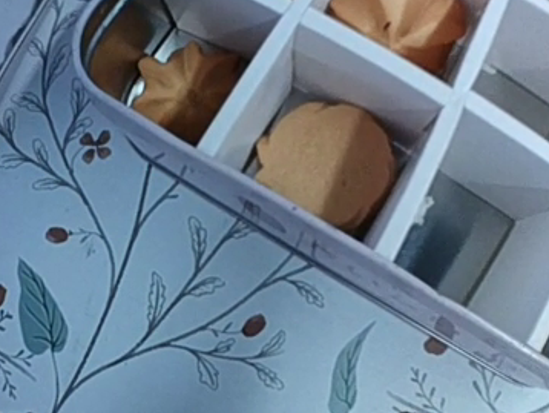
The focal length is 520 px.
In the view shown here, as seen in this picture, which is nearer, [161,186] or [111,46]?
[111,46]

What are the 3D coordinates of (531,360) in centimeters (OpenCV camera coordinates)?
(6.0, 3.6, 10.9)

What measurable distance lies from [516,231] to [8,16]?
19.9cm

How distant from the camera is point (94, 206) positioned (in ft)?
0.544

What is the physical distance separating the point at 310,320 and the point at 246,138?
6.1 centimetres

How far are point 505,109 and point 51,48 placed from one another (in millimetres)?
167

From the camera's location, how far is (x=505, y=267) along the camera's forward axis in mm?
149

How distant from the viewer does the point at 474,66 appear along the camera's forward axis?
0.124m

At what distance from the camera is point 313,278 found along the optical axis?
164mm

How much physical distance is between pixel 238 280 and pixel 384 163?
0.058 m

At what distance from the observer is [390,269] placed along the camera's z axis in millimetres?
108

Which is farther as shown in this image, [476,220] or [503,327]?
[476,220]

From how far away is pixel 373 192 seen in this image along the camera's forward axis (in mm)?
142

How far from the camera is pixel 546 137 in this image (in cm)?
17.0

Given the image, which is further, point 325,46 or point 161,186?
point 161,186

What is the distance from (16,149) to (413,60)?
0.448ft

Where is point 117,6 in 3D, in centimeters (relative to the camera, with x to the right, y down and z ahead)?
(-4.1, -5.3, 12.7)

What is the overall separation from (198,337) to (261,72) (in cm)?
8.5

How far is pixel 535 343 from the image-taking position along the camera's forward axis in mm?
110

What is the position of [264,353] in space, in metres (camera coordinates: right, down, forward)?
(-0.003, 0.046, 0.160)

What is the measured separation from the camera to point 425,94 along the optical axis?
122 mm
